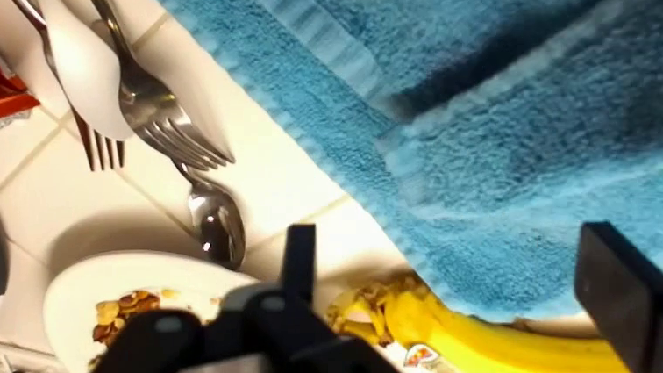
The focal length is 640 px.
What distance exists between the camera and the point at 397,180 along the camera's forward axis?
235mm

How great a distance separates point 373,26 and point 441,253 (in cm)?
11.6

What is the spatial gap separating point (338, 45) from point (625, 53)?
0.094m

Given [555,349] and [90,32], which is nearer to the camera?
[90,32]

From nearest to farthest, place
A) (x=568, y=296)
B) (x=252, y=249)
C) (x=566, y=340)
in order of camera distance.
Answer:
(x=568, y=296), (x=566, y=340), (x=252, y=249)

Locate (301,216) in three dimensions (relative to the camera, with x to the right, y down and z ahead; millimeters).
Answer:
(-15, 15, 315)

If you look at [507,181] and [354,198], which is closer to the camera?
[507,181]

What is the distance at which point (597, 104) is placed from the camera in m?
0.180

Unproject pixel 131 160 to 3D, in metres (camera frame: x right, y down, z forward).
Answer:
(-0.098, -0.013, 0.317)

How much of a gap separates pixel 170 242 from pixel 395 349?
13.3cm

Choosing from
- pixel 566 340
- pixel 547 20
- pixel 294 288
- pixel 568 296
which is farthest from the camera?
pixel 566 340

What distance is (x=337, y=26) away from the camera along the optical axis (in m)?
0.220

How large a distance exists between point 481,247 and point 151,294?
0.190 metres

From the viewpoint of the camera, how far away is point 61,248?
38.0 centimetres

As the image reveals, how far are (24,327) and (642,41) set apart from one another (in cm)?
43.1

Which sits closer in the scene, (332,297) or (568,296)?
(568,296)

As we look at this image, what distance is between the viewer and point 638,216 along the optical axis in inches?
9.94

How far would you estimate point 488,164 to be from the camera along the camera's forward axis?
210mm

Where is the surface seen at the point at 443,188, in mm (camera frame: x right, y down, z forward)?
(39, 1, 224)

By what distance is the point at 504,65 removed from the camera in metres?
0.202

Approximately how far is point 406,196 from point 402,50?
0.178 ft

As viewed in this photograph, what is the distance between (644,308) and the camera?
0.430 ft

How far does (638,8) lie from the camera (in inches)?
6.47
